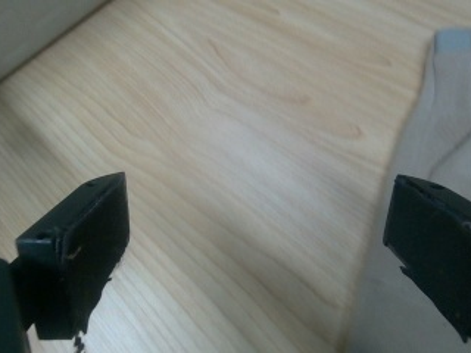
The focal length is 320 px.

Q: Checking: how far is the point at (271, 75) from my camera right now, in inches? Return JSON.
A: {"value_in": 9}
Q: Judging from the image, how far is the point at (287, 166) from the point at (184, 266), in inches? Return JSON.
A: {"value_in": 3}
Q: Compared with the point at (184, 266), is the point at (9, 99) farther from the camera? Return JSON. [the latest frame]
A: {"value": true}
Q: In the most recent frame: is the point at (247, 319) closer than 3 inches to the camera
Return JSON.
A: {"value": false}
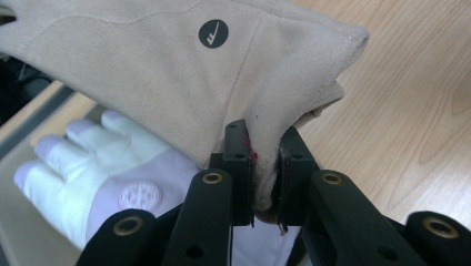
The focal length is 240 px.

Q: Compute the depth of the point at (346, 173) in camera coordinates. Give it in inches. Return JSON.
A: {"value_in": 9}
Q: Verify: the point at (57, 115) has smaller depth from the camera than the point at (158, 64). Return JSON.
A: {"value": false}
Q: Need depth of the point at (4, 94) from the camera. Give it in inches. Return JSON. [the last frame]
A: {"value_in": 45}
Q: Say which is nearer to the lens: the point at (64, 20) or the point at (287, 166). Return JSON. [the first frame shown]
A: {"value": "point at (287, 166)"}
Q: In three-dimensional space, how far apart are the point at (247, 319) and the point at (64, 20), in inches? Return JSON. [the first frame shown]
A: {"value_in": 11}
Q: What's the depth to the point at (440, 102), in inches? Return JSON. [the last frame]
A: {"value_in": 9}
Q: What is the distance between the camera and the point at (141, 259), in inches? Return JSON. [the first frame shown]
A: {"value_in": 7}
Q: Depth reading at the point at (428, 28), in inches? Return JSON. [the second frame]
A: {"value_in": 10}
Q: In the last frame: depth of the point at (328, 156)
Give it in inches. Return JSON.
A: {"value_in": 9}
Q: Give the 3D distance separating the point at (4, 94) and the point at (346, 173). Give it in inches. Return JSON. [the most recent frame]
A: {"value_in": 60}
